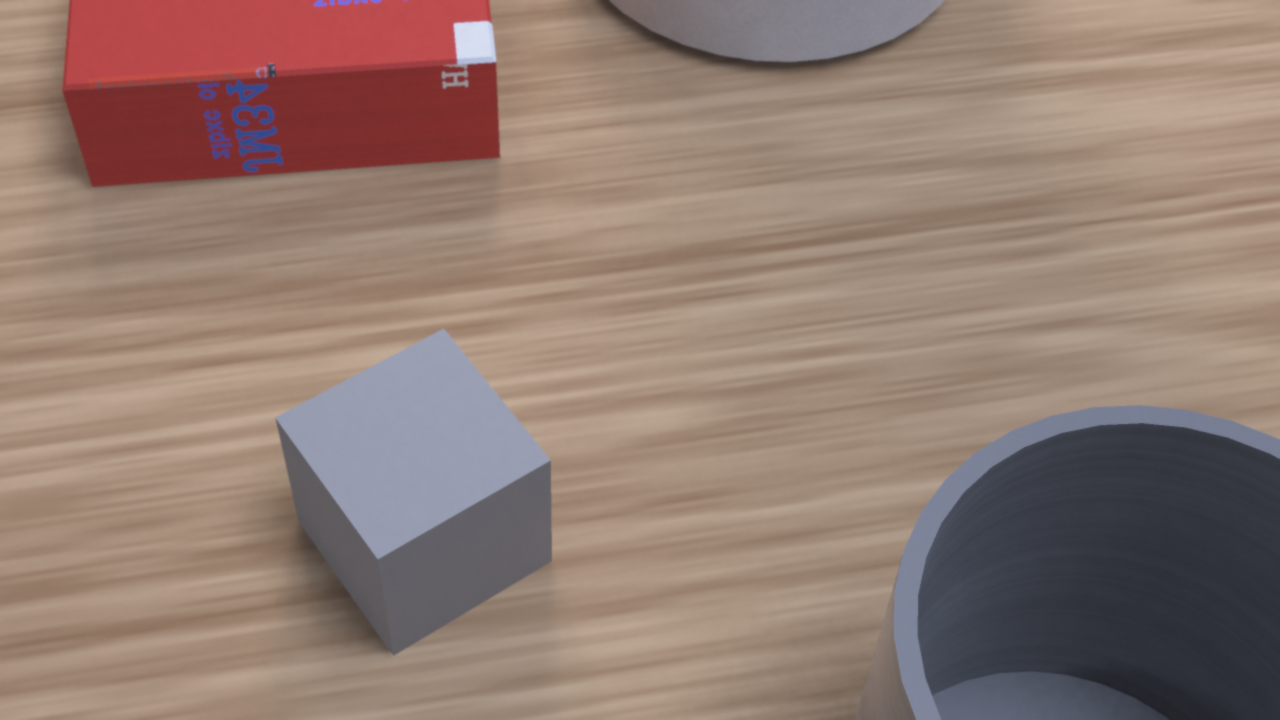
Query: Depth reading at the cube @ (x=419, y=489), in inches? Tell me briefly.
Result: 11.7 inches or so.
Query: Looking at this photo, what's the depth of pixel (x=399, y=570), in inches? Tell me briefly.
Result: Maybe 11.7 inches.
Query: Check whether the distance from the camera to pixel (x=327, y=384) is below 10 inches. Write 1 for yes and 0 for no.
Result: 0
